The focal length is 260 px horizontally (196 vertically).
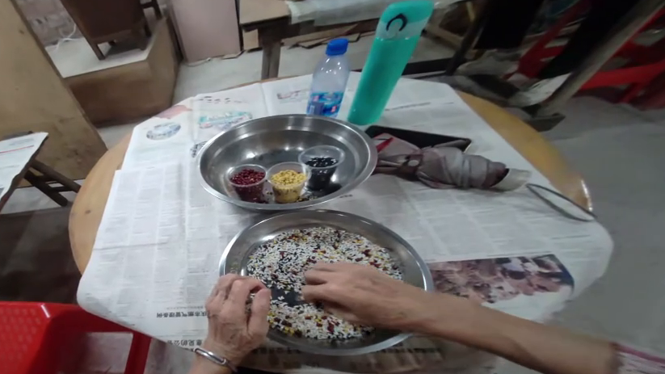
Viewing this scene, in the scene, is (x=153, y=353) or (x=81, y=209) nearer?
(x=81, y=209)

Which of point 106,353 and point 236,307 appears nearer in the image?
point 236,307

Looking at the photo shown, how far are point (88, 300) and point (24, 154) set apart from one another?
818 millimetres

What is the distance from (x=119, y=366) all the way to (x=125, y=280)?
0.652 m

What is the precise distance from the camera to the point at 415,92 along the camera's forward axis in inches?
29.47

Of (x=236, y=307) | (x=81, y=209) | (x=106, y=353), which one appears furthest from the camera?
(x=106, y=353)

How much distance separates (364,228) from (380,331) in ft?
0.572

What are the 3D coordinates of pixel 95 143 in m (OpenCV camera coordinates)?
(-1.119, -0.351, 1.056)

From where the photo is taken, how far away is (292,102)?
2.334 ft

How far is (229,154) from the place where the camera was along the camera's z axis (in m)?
0.487

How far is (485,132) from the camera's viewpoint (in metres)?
0.653

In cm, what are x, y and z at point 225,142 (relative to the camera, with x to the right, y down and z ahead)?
(-17.7, -11.2, 46.3)

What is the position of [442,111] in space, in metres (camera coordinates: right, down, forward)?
(0.179, -0.175, 0.690)

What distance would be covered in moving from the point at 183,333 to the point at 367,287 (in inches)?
9.57

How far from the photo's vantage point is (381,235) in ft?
1.356

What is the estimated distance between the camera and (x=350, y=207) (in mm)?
476

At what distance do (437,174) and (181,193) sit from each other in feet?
1.367

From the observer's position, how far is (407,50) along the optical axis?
1.817ft

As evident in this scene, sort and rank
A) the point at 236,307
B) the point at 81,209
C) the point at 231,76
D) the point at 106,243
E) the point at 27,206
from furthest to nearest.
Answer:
the point at 231,76
the point at 27,206
the point at 81,209
the point at 106,243
the point at 236,307

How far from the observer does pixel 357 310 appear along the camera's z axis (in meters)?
0.269

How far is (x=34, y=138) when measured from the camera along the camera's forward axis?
667 mm

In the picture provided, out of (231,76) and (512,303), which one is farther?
(231,76)

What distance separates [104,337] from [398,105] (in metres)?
1.220
